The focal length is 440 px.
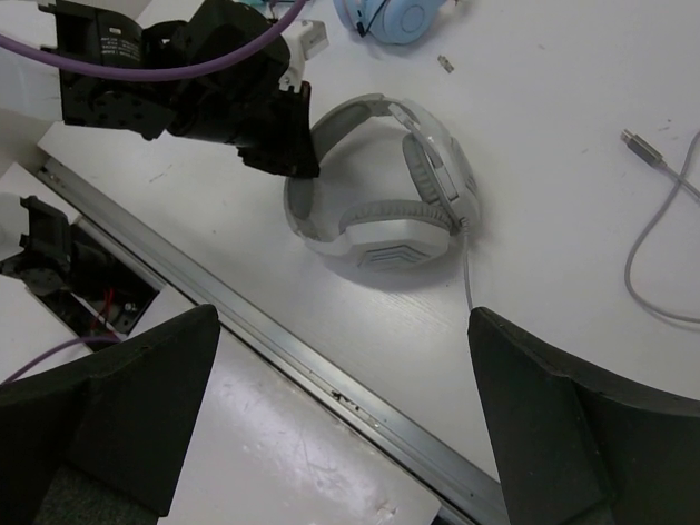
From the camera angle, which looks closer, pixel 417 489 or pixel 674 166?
pixel 417 489

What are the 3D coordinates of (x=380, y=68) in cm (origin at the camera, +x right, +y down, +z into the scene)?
(4.0, -25.7, 57.4)

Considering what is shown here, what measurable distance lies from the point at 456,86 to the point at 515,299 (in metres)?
0.275

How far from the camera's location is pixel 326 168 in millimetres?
550

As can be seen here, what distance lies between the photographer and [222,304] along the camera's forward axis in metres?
0.535

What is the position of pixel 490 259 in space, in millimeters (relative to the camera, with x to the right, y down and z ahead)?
(149, -3, 461)

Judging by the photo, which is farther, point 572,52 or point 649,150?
point 572,52

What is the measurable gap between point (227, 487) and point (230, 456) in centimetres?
3.1

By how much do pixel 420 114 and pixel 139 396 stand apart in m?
0.410

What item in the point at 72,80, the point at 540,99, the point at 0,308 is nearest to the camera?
the point at 72,80

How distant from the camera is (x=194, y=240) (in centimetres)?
57.4

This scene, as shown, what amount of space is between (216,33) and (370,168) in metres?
0.256

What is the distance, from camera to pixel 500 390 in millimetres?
116

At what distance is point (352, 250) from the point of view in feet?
1.384

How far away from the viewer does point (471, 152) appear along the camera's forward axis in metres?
0.503

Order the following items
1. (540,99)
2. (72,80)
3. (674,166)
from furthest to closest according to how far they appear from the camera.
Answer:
(540,99)
(674,166)
(72,80)

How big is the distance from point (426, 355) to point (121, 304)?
39.4 centimetres

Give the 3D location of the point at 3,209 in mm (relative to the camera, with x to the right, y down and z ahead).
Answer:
(-345, -53, 436)

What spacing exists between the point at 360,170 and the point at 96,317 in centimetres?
39.5

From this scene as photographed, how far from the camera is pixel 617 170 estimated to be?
451mm

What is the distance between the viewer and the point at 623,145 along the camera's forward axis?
45.7cm

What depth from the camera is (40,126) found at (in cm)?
70.9

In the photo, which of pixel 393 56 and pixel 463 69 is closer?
pixel 463 69
